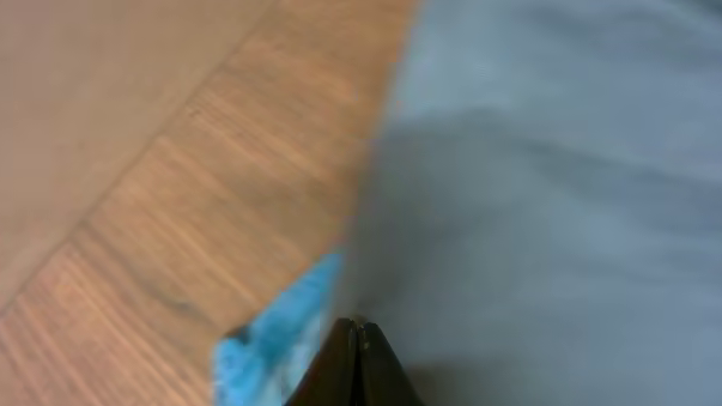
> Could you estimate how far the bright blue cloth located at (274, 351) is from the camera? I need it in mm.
Around 178mm.
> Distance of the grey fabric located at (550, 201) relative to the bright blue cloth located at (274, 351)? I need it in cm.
Around 14.6cm.
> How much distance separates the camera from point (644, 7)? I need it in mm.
Around 202mm.
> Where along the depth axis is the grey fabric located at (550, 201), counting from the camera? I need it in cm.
Around 18.3cm.
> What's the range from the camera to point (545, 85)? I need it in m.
Around 0.201m.
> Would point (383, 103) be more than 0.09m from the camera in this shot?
Yes.
